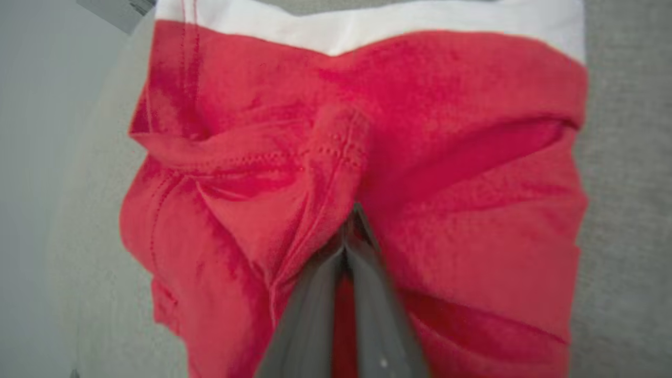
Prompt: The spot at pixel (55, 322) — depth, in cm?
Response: Estimated at 29.2 cm.

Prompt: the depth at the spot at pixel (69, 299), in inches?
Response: The camera is 10.8 in from the spot at pixel (69, 299).

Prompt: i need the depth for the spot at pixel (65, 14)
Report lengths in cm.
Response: About 58.3 cm from the camera.

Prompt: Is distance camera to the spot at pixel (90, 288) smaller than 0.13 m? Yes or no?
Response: no

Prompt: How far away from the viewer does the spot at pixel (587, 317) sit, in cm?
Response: 8.5 cm.

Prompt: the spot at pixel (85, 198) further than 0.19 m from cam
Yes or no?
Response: yes

